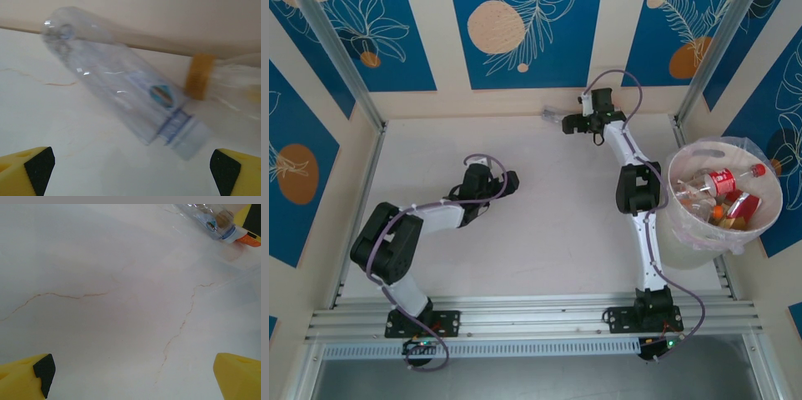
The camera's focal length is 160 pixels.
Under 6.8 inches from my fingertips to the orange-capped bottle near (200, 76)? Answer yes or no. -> yes
